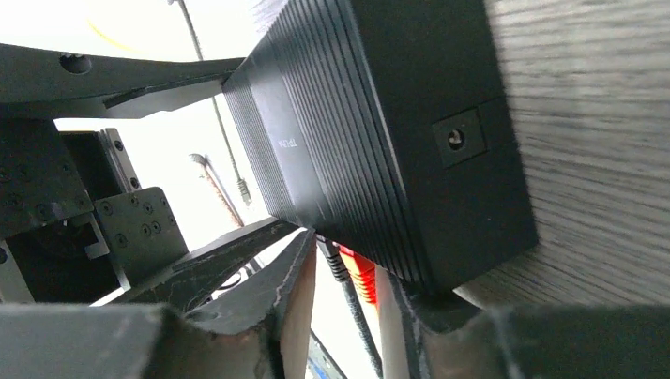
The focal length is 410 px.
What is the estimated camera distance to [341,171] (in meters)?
0.099

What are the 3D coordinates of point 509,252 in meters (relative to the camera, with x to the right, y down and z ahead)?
(0.036, 0.013, 0.083)

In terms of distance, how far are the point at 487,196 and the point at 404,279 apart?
0.026 metres

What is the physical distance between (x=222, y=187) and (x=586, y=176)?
0.603m

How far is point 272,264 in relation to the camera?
0.109m

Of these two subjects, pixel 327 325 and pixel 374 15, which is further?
pixel 327 325

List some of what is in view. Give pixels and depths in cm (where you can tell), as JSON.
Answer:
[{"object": "black cable", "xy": [356, 315]}, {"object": "red plug", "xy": [359, 273], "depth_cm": 15.0}, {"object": "small round socket", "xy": [456, 139], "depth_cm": 7.6}]

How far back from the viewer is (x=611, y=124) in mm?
62

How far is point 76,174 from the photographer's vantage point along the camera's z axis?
166 mm

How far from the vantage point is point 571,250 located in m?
0.078

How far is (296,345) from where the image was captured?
0.307 ft

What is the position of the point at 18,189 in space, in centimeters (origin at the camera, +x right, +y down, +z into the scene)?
(-10.7, 0.0, 14.1)

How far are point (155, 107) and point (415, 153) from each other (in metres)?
0.154

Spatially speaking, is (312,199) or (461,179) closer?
(461,179)

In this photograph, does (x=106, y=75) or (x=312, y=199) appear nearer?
(x=312, y=199)

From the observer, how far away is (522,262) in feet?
0.301

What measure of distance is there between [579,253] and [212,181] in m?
0.650

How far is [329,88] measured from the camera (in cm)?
8.7
